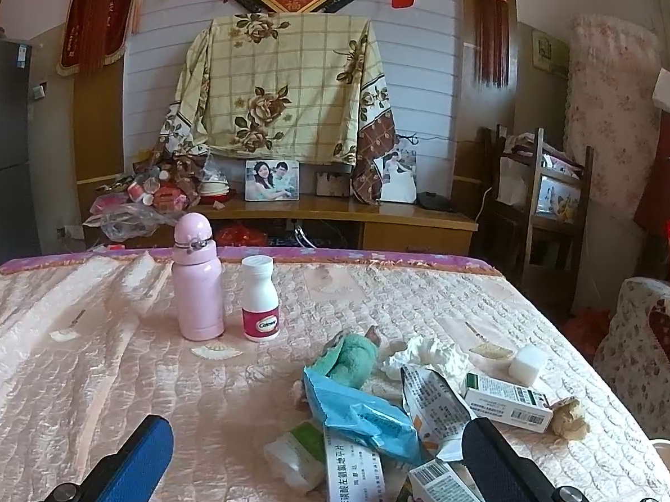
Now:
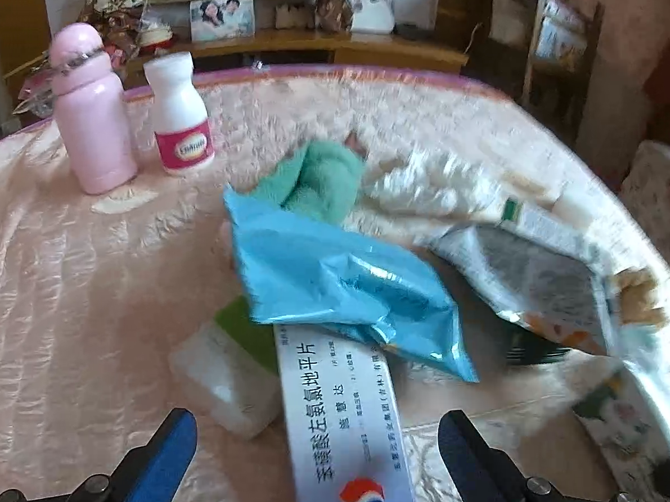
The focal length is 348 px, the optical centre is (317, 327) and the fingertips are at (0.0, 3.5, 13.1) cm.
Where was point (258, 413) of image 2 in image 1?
[311, 480]
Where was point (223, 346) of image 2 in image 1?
[294, 446]
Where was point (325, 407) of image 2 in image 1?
[347, 474]
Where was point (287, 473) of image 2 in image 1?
out of view
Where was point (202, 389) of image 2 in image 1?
[283, 464]
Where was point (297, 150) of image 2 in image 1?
[337, 341]
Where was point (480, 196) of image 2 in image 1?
[451, 368]
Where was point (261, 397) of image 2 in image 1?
[313, 473]
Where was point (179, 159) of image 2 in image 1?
[258, 331]
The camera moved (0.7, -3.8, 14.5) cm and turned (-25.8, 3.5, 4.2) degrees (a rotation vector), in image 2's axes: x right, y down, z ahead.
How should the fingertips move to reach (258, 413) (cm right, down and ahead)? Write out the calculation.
In image 1: (311, 480)
Lens distortion: too large to triangulate
Depth ≈ 14.0 cm
Right of the camera = (x − centre x) × depth / focal length = (258 − 317) × 14.0 / 348 = -2.4 cm
Down from the camera = (y − centre y) × depth / focal length = (413 − 327) × 14.0 / 348 = 3.5 cm
Offset = (right, down, depth) − fingertips = (-2.4, 3.5, 14.0) − (0.0, 3.5, 13.1) = (-2.4, 0.0, 0.9) cm
Between the fingers? maybe
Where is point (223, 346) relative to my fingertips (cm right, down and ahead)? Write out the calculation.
In image 1: (294, 446)
Lens distortion: too large to triangulate
Depth ≈ 15.0 cm
Right of the camera = (x − centre x) × depth / focal length = (223 − 317) × 15.0 / 348 = -4.1 cm
Down from the camera = (y − centre y) × depth / focal length = (346 − 327) × 15.0 / 348 = 0.8 cm
Offset = (right, down, depth) − fingertips = (-4.1, 0.8, 15.0) − (0.0, 3.5, 13.1) = (-4.1, -2.7, 1.9) cm
Between the fingers? no
